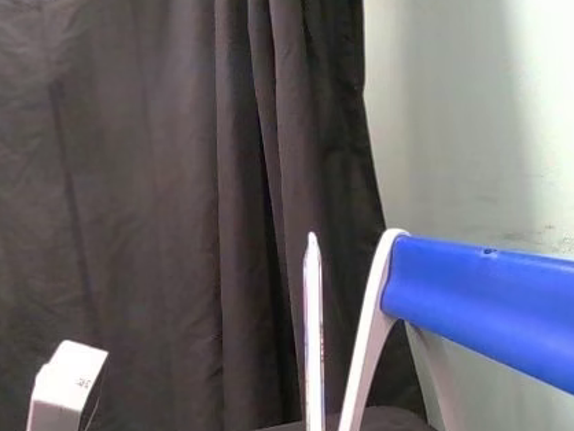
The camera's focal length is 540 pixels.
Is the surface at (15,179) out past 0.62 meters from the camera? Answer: Yes.
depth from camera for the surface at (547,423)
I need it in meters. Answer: ~0.842 meters.
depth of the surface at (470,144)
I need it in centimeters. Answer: ~97.1 centimeters.
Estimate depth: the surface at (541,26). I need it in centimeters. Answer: ~79.0 centimeters.
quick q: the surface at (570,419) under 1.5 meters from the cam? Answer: Yes.
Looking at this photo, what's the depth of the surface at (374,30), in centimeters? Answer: ~126.1 centimeters.
